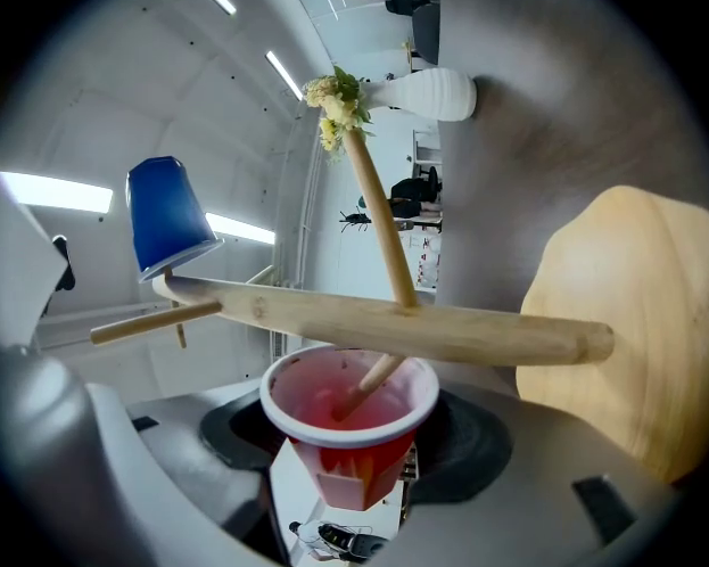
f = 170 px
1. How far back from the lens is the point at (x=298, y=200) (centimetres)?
It's roughly 375.6 centimetres from the lens.
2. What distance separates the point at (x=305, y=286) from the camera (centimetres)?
About 333.7 centimetres from the camera.
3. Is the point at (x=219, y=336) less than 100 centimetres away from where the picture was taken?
nope
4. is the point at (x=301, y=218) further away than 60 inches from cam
yep
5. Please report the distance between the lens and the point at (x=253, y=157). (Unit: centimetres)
Approximately 250.8 centimetres.
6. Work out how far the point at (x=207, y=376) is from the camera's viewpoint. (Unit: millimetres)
Estimated at 1936 millimetres.
